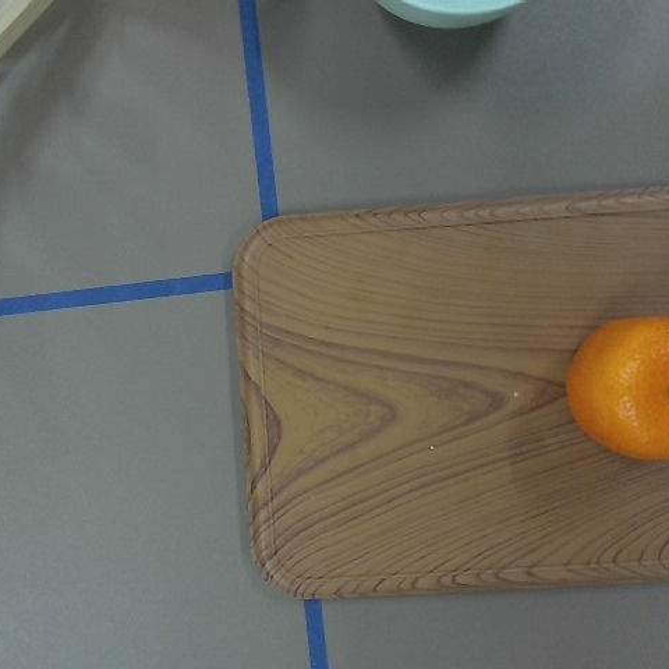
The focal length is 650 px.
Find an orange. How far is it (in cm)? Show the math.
Position in the image: (640, 389)
Endpoints: (636, 318), (636, 459)
Span in pixels = 459 - 318 = 141 px
Real span ≈ 6.9 cm
Depth = focal length × real span / span in pixels = 650 × 6.9 / 141 = 31.8 cm
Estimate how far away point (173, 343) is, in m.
0.379
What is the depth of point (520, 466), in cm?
35.8
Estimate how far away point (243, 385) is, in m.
0.369
